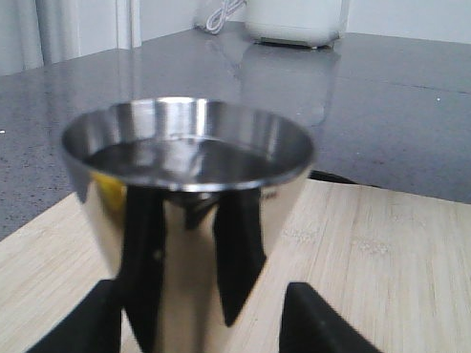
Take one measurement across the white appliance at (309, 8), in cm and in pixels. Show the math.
Physical span ≈ 20.8 cm
Edge pixels: (246, 8), (348, 8)
Span in pixels = 348 − 246 = 102 px
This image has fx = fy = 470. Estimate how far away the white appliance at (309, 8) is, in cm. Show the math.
Distance = focal length × physical span / span in pixels = 470 × 20.8 / 102 = 95.8 cm
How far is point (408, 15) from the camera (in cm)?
117.3
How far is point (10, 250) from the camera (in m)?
0.25
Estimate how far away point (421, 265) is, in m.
0.25
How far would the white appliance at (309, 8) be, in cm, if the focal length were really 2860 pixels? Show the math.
Distance = focal length × physical span / span in pixels = 2860 × 20.8 / 102 = 583.2 cm
